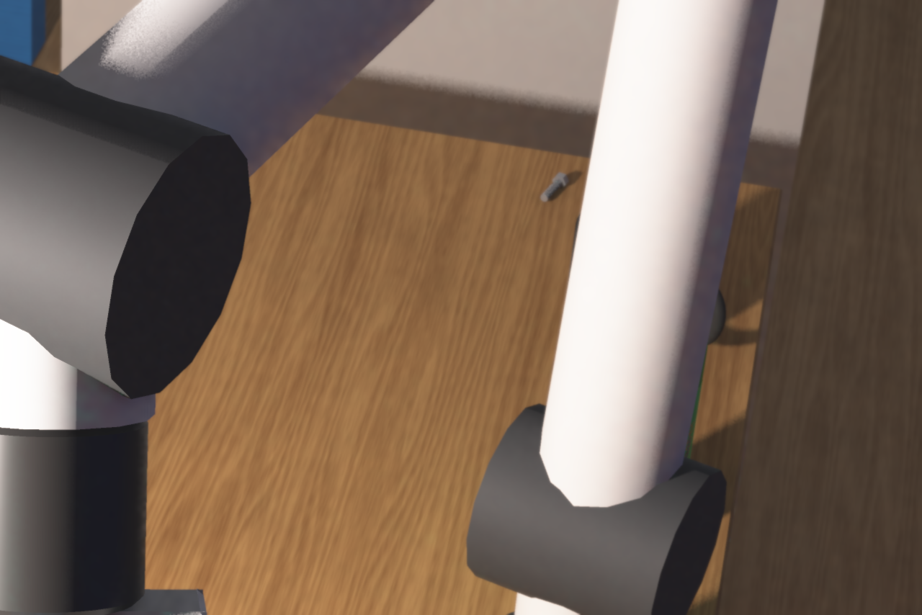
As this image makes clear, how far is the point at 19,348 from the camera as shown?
103.4cm

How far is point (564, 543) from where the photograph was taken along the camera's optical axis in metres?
1.54

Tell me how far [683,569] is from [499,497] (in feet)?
0.34

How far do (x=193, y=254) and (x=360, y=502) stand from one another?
0.77 m

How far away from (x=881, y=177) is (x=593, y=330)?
1885 mm

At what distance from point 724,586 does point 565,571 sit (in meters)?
1.21

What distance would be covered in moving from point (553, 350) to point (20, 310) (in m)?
0.96

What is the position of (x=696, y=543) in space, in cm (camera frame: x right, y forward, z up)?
(12.4, 157.5, -12.5)

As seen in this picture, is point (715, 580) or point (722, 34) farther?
point (715, 580)

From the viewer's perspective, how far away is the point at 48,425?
3.403 ft

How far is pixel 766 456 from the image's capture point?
2900 millimetres

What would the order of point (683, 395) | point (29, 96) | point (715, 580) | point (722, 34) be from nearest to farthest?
point (29, 96), point (722, 34), point (683, 395), point (715, 580)

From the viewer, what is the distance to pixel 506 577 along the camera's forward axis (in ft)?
5.17

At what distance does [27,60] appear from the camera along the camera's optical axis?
3369 mm

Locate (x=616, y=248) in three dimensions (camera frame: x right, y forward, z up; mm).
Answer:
(77, 1474, 29)

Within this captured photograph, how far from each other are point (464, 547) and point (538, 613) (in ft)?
0.66

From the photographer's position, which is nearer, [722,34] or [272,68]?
[272,68]

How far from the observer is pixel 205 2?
1.09m

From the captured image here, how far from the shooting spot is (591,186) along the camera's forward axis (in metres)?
1.48

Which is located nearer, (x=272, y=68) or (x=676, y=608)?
(x=272, y=68)

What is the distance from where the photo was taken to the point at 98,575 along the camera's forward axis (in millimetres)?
1052

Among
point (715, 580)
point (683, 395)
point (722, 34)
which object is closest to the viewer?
point (722, 34)

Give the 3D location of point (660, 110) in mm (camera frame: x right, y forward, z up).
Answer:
(96, 1433, 95)
